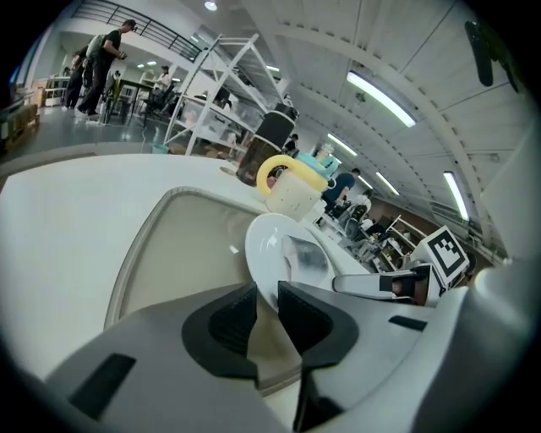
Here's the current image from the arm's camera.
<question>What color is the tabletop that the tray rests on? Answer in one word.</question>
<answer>White</answer>
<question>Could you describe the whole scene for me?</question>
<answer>A fisheye view looks past a gripper's black fingertips at a white table holding a tray, a white plate, and a pale cup-like object with a yellow ring on it. A white part with a black-and-white square marker is visible on the right. Behind the table, people stand and work in a large indoor space with a white ceiling and long strip lights.</answer>
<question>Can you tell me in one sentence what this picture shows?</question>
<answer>A gripper with black fingertips reaches toward a white plate beside a tray on a white table, with people in a large indoor space behind.</answer>
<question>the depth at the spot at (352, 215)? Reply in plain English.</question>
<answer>The depth is 2.51 metres.</answer>
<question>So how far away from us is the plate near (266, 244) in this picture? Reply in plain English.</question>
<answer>That's 0.15 metres.</answer>
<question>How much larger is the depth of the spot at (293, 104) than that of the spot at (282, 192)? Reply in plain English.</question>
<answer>That's about 3.23 metres.</answer>
